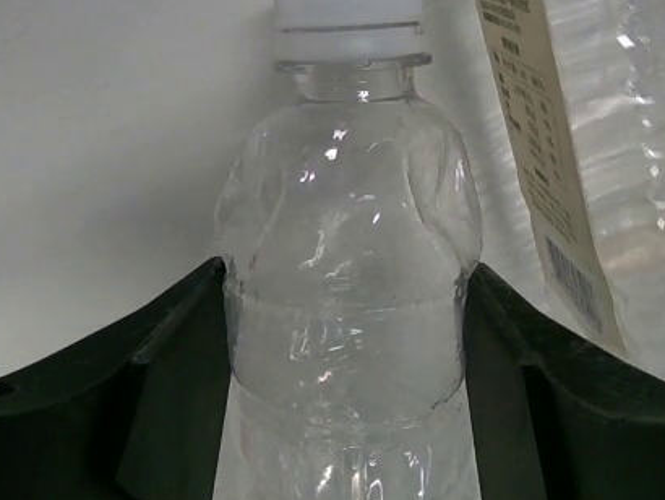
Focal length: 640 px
Prompt: Please compare the spot at pixel (562, 328) and the spot at pixel (115, 49) and say which is nearer to the camera. Format: JSON
Response: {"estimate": "spot at pixel (562, 328)"}

Prompt: Does the spot at pixel (456, 260) lie beyond 90 mm of the camera? Format: JSON
Response: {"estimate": true}

Prompt: Compare the spot at pixel (145, 369) with the spot at pixel (336, 198): which one is closer to the camera? Format: JSON
Response: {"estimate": "spot at pixel (145, 369)"}

Prompt: What's the depth to the spot at pixel (323, 124) in mm? Format: JSON
Response: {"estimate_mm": 130}

Prompt: How far is the spot at pixel (273, 409) from me, looking through this camera in mm? Format: JSON
Response: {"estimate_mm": 142}

